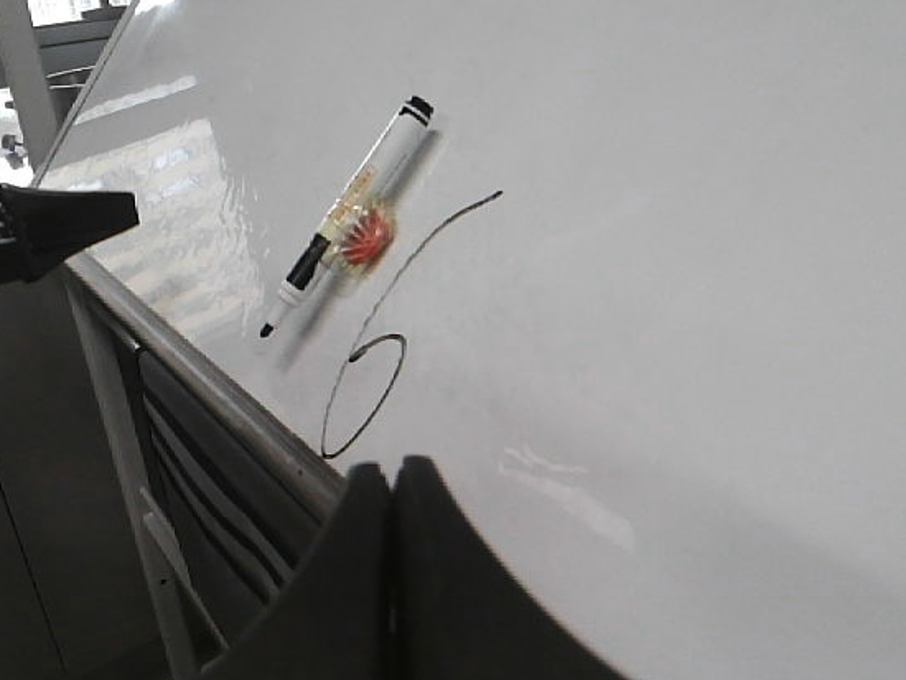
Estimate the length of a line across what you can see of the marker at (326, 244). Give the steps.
Real size ≈ 14.1 cm
Opposite edges: (262, 337), (426, 103)
Size in pixels = √((426 - 262)² + (337 - 103)²) = 286 px
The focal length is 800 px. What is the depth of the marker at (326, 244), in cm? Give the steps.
Depth = focal length · real size / size in pixels = 800 · 14.1 / 286 = 39.4 cm
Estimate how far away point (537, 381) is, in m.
0.301
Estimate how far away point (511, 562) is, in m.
0.286
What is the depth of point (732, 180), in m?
0.277
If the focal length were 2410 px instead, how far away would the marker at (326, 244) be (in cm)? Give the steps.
Depth = focal length · real size / size in pixels = 2410 · 14.1 / 286 = 118.8 cm
